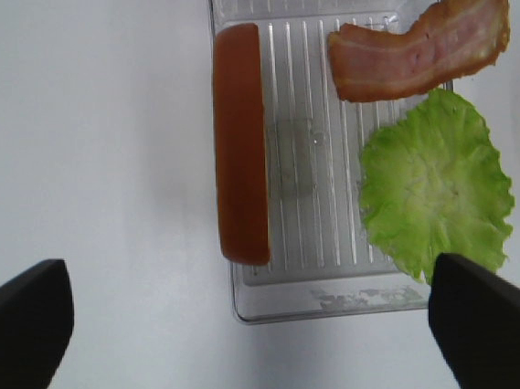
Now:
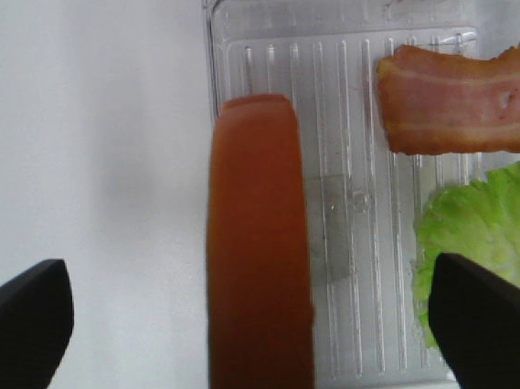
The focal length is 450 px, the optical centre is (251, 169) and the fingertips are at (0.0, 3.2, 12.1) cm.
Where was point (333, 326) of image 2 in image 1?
[301, 230]
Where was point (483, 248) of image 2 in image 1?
[406, 168]
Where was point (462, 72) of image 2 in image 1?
[388, 43]
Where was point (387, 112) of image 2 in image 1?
[335, 71]
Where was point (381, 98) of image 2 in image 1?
[331, 60]
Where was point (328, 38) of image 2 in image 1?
[294, 20]
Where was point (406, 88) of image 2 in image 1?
[348, 53]
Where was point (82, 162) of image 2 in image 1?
[123, 107]
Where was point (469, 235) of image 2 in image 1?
[396, 159]
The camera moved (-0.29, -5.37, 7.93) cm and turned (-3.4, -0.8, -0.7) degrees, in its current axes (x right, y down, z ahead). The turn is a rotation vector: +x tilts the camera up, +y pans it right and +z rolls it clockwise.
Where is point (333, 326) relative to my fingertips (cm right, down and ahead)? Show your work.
Match in image 1: (301, 230)
Lens distortion: small
Corrected for the turn = (301, 230) rotated by (3.4, 0.8, 0.7) degrees = (306, 204)
Shift in y = 204 - 326 = -122 px
Pixels from centre = 204 - 169 = 35 px
Depth = (focal length * move down - pixels from centre * move ahead) / shift = (450 * (-5.37) - 35 * 7.93) / (-122) = (-2416.5 - 277.55) / (-122) = -2694.05 / (-122) = 22.1 cm
Right of the camera = (x - centre x) * depth / focal length = (333 - 251) * 22.1 / 450 = 4.0 cm
Down from the camera = (y - centre y) * depth / focal length = (326 - 169) * 22.1 / 450 = 7.7 cm
Offset = (right, down, depth) - fingertips = (4.0, 7.7, 22.1) - (0.0, 3.2, 12.1) = (4.0, 4.5, 10.0) cm
Would closing now pinch that exact spot? no
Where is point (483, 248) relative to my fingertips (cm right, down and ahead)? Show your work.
Match in image 1: (406, 168)
Lens distortion: small
Corrected for the turn = (406, 168) rotated by (3.4, 0.8, 0.7) degrees = (414, 143)
Shift in y = 143 - 248 = -105 px
Pixels from centre = 143 - 169 = -26 px
Depth = (focal length * move down - pixels from centre * move ahead) / shift = (450 * (-5.37) - (-26) * 7.93) / (-105) = (-2416.5 - (-206.18)) / (-105) = -2210.32 / (-105) = 21.1 cm
Right of the camera ~ 10.8 cm
Down from the camera ~ 3.6 cm
Offset = (right, down, depth) - fingertips = (10.8, 3.6, 21.1) - (0.0, 3.2, 12.1) = (10.8, 0.4, 9.0) cm
Would closing now pinch that exact spot? no
